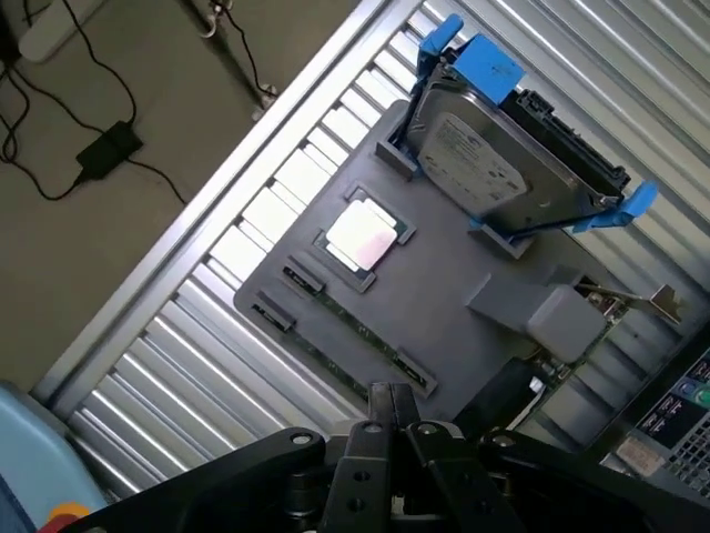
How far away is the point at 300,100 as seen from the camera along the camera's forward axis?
0.34 m

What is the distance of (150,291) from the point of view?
0.35m

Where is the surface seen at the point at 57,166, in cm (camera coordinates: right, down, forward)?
(-83.7, -29.8, 121.6)

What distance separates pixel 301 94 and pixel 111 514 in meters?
0.32

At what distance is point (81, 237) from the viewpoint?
4.012 ft

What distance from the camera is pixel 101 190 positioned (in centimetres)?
121.7

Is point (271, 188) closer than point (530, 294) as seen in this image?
No

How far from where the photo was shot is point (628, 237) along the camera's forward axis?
336mm

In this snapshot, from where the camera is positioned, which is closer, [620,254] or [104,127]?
[620,254]

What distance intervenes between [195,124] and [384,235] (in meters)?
1.06

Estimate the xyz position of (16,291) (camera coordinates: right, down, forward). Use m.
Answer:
(-0.967, 0.056, 1.234)

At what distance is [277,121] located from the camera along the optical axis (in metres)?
0.34

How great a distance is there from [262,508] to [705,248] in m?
0.39

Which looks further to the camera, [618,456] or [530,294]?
[618,456]

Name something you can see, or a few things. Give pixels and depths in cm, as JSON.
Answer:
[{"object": "CPU", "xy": [361, 235], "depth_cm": 32.2}, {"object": "ram", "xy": [345, 334], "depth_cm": 33.7}, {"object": "grey fixture tray", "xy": [466, 261], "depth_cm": 33.4}, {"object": "hard drive", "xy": [488, 156], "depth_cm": 22.0}]

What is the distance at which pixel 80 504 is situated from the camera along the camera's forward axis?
31.0cm

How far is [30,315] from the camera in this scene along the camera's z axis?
1234mm

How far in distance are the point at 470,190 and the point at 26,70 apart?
1.46m
